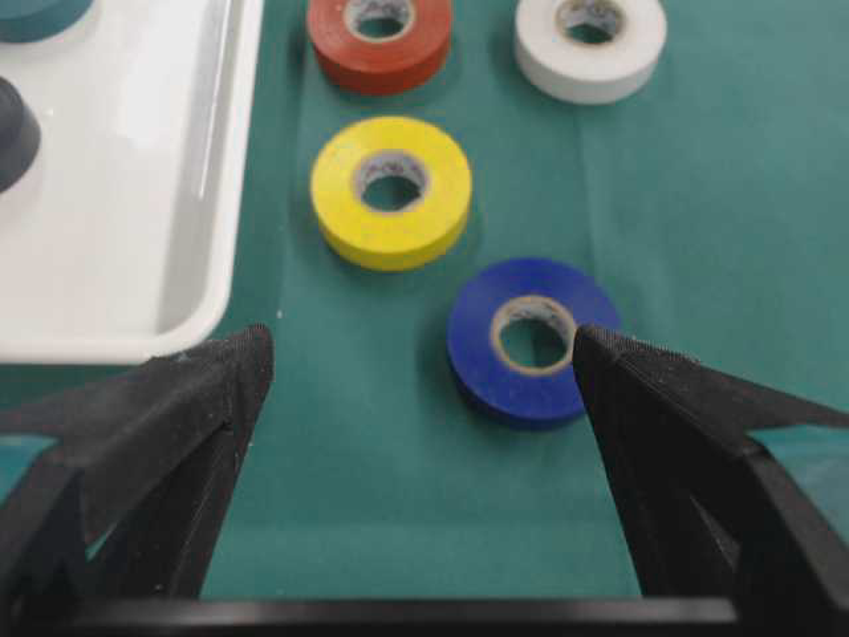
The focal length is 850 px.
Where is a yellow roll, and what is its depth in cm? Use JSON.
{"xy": [381, 146], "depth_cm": 39.8}
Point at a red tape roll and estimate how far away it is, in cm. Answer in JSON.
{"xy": [366, 65], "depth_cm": 41.8}
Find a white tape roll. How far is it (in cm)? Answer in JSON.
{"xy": [602, 69], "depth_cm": 41.6}
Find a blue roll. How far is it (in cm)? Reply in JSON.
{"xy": [535, 398], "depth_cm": 34.6}
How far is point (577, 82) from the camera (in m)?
0.416
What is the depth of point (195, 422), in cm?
12.6
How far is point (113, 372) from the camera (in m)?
0.368
